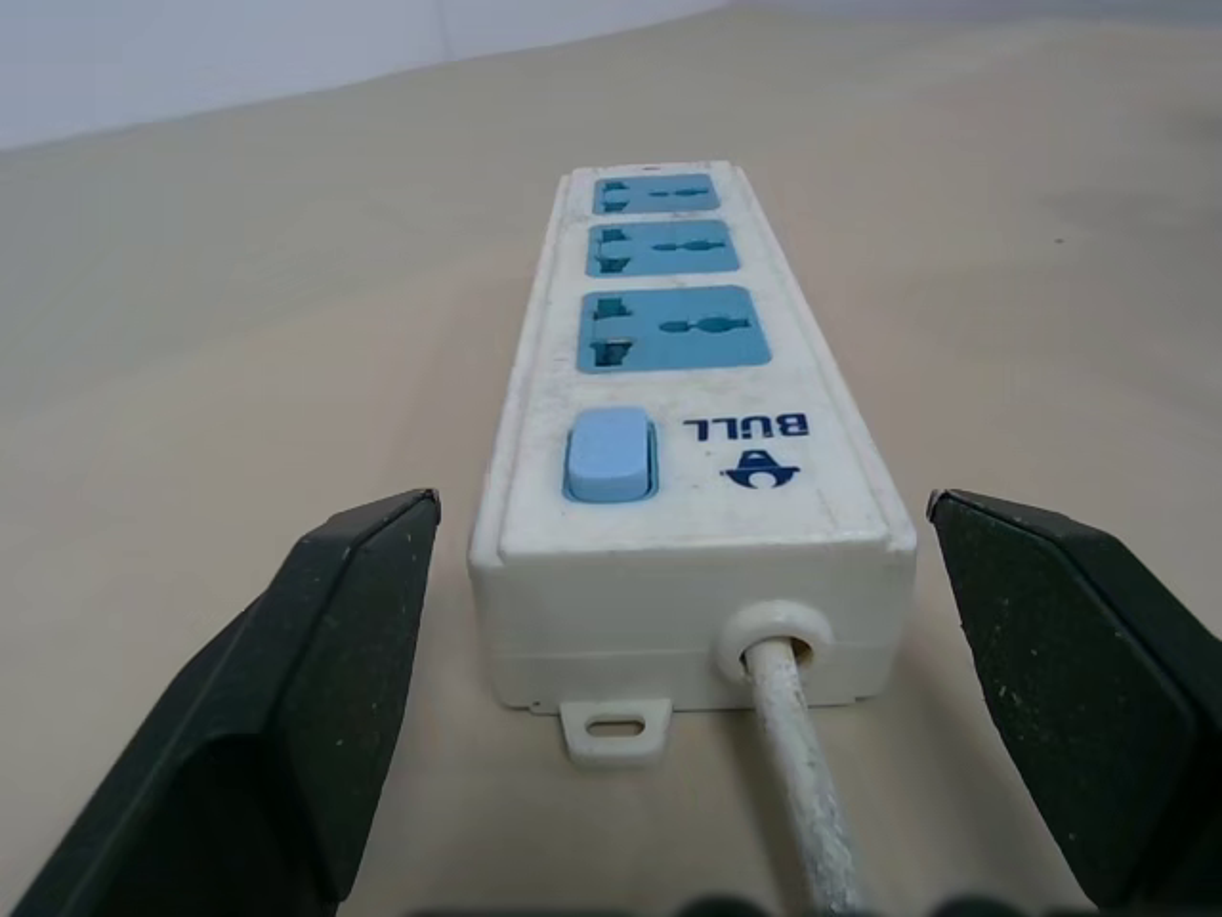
Prompt: the blue switch @ column 608, row 463 how wide
Reply in plain English.
Response: About 1.1 cm across.

Prompt: Determine the distance from the blue switch @ column 608, row 463 to the power strip @ column 694, row 505. Reply in plain English.
Response: Somewhere around 1.4 cm.

Prompt: From where this photo was taken, how far away is the power strip @ column 694, row 505? Reply in plain English.
Response: Around 10.2 cm.

